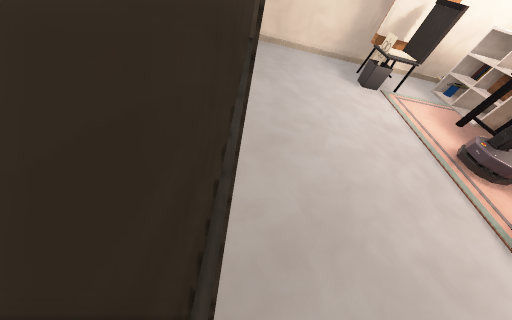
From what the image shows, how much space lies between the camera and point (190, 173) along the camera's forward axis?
14.26 inches

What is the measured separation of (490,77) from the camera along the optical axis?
278.6 centimetres

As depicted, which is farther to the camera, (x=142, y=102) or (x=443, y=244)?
(x=443, y=244)

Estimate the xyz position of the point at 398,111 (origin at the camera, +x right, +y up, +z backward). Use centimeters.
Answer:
(204.4, 69.6, -264.3)

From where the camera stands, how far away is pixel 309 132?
192.3 centimetres

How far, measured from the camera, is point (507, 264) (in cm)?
134.2

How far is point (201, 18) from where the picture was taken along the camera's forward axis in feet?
0.885

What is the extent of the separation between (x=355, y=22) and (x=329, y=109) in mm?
2274

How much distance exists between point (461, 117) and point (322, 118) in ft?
8.721

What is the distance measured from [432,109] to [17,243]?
164.28 inches

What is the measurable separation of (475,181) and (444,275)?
1.366 m

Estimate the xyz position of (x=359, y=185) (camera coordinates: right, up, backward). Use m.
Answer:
(0.881, -0.217, -1.568)

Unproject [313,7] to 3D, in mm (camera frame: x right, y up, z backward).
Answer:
(997, 2645, -3196)

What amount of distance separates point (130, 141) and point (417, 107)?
3.869 metres

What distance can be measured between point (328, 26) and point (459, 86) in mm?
2620

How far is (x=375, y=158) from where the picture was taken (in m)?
1.854

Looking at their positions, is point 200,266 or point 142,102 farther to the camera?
point 200,266

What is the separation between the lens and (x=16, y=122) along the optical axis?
0.067 meters

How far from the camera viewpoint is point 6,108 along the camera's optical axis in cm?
6.3

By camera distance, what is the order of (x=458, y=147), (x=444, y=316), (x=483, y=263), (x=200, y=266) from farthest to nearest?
(x=458, y=147) > (x=483, y=263) > (x=444, y=316) > (x=200, y=266)

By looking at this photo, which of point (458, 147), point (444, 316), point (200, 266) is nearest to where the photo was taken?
point (200, 266)

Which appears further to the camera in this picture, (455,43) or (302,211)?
(455,43)

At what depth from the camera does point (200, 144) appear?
41.6 cm
